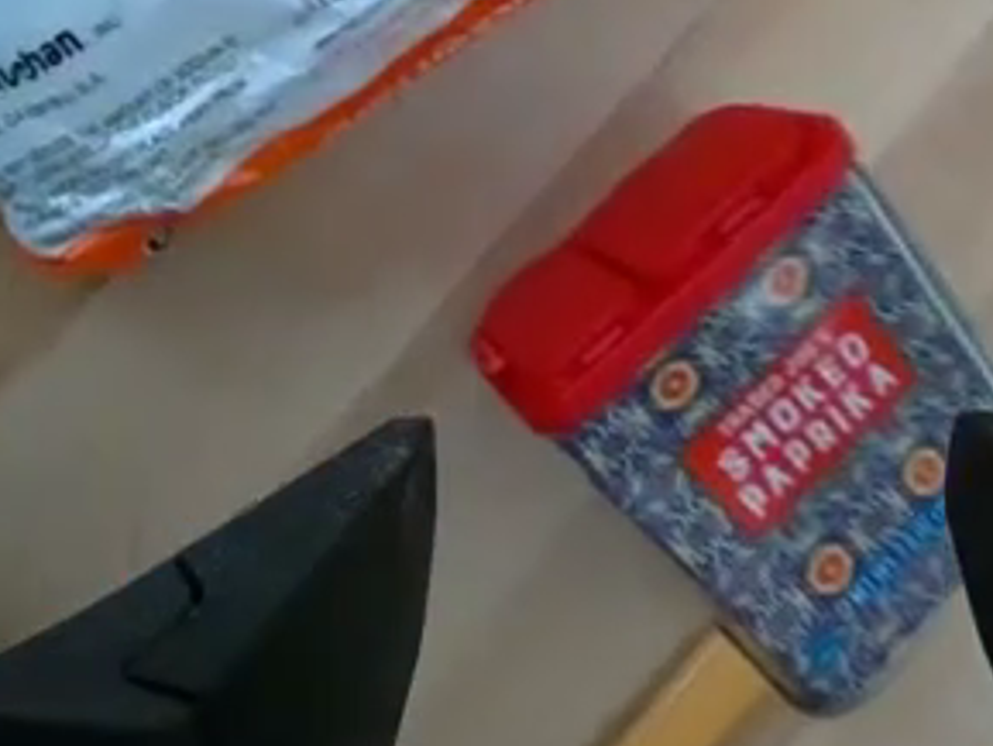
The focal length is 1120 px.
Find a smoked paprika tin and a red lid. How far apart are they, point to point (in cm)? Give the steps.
Smoked paprika tin: pixel (730, 342), depth ≈ 16.6 cm
Red lid: pixel (606, 300), depth ≈ 16.4 cm
Difference in the image plane ≈ 1.9 cm
Depth difference = 16.6 - 16.4 = 0.2 cm
Distance = √(difference in the image plane² + depth difference²) = √(1.9² + 0.2²) = 1.9 cm
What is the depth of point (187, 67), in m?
0.14
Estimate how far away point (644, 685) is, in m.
0.22
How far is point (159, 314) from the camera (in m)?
0.18
